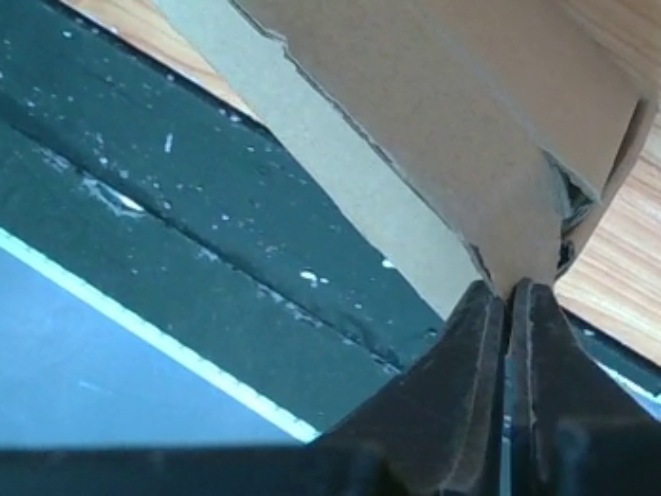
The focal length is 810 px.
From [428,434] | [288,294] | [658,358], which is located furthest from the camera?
[288,294]

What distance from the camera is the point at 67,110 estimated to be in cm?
37.5

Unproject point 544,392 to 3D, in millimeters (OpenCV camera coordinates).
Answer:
(24, 16, 89)

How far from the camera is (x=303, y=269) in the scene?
1.146 feet

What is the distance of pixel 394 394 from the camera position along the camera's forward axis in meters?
0.093

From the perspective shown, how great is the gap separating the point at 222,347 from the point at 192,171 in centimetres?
8.2

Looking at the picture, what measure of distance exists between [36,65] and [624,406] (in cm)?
34.0

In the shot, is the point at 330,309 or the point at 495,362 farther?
the point at 330,309

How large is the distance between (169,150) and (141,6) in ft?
0.193

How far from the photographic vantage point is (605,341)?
299mm

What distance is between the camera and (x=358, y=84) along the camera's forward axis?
16.4 centimetres

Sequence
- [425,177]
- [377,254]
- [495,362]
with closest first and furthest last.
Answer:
[495,362]
[425,177]
[377,254]

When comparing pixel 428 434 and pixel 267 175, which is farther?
pixel 267 175

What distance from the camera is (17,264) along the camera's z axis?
425 millimetres

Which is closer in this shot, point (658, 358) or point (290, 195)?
point (658, 358)

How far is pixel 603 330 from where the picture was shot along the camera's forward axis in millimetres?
298

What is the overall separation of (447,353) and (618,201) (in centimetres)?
19.1

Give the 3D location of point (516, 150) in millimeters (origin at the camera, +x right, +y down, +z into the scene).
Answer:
(39, -20, 165)

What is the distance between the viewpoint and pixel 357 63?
16.8cm

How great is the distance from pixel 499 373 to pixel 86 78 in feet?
0.998

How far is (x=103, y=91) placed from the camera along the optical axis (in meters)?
0.362

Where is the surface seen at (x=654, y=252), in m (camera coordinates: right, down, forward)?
(0.115, 0.002, 0.275)

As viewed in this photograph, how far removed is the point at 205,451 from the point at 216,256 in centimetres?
33.2
